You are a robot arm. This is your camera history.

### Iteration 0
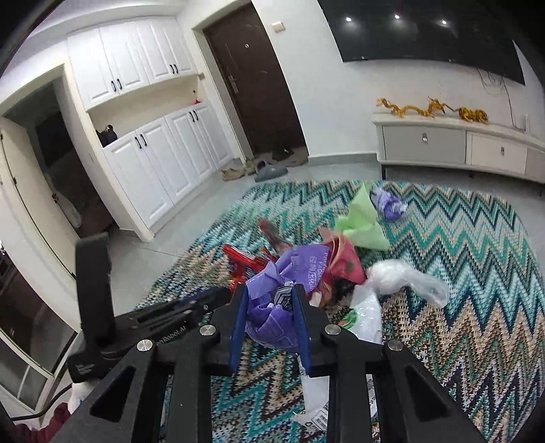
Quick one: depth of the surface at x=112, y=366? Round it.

The camera is 9 centimetres from the surface at x=112, y=366.

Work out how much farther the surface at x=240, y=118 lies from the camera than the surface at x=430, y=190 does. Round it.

Estimated 202 centimetres.

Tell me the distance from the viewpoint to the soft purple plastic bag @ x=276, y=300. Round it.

Depth: 12 centimetres.

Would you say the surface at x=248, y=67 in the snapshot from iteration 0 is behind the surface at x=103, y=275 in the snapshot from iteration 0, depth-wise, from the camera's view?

yes

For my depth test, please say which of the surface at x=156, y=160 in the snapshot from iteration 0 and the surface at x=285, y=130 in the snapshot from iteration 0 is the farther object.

I'd go with the surface at x=285, y=130 in the snapshot from iteration 0.


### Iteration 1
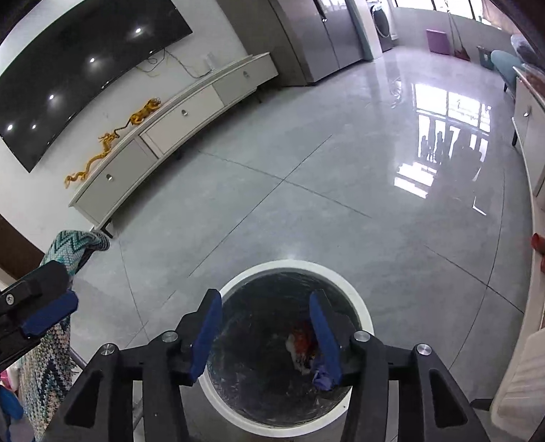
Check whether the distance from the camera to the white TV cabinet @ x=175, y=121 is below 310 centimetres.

yes

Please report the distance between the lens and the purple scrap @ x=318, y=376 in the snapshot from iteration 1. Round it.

Its depth is about 32 centimetres.

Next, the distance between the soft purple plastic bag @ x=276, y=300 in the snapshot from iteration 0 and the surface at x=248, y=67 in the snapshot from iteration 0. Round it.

Best guess: 258 centimetres.


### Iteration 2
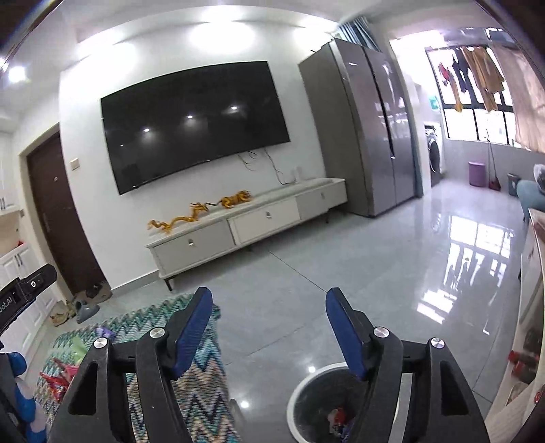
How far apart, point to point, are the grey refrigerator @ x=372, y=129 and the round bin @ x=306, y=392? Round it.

Roughly 191 centimetres.

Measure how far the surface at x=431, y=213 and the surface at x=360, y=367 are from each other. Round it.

My estimate is 219 centimetres.

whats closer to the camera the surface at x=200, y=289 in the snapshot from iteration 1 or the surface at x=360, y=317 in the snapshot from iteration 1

The surface at x=360, y=317 in the snapshot from iteration 1.

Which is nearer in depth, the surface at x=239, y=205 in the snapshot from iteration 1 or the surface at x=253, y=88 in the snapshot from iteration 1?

Closer: the surface at x=239, y=205 in the snapshot from iteration 1


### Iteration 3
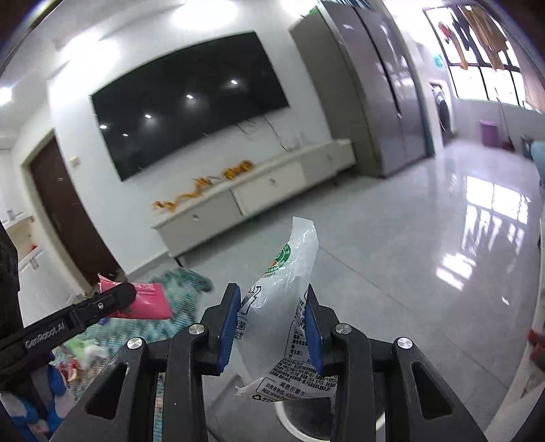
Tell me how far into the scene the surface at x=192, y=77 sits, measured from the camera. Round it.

About 124 centimetres from the camera.

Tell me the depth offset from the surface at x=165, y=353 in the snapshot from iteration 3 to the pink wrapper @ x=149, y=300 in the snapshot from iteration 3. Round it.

It's 9 centimetres deeper.

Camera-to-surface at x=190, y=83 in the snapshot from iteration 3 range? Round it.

Depth: 125 centimetres.


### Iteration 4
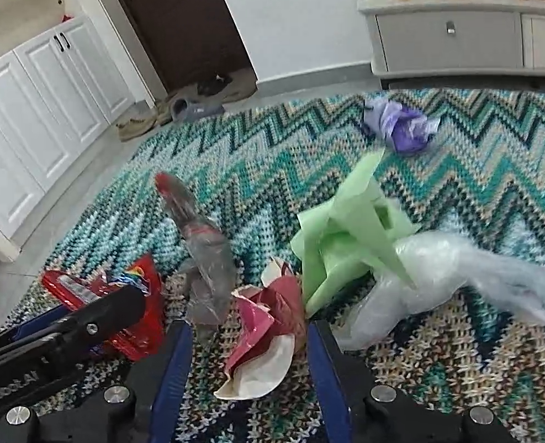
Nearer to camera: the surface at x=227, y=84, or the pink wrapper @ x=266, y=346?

The closer one is the pink wrapper @ x=266, y=346.

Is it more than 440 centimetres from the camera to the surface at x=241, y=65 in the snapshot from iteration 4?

no

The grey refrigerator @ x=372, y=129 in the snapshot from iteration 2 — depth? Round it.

The grey refrigerator @ x=372, y=129 in the snapshot from iteration 2 sits about 152 centimetres away.

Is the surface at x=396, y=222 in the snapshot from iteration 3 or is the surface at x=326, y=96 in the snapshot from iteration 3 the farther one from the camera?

That's the surface at x=326, y=96 in the snapshot from iteration 3.

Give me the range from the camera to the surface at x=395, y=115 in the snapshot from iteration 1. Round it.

Somewhere near 92 centimetres.

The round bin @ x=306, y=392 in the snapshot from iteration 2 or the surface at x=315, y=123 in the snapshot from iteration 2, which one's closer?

Going with the round bin @ x=306, y=392 in the snapshot from iteration 2.

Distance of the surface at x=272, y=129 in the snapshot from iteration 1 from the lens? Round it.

121 centimetres.

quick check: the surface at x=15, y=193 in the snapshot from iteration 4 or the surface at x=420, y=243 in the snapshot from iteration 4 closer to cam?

The surface at x=420, y=243 in the snapshot from iteration 4 is in front.

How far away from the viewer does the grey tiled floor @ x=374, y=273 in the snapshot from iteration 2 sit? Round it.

The camera is 112 centimetres from the grey tiled floor @ x=374, y=273 in the snapshot from iteration 2.

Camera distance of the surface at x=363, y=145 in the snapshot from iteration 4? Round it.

The camera is 25 centimetres from the surface at x=363, y=145 in the snapshot from iteration 4.

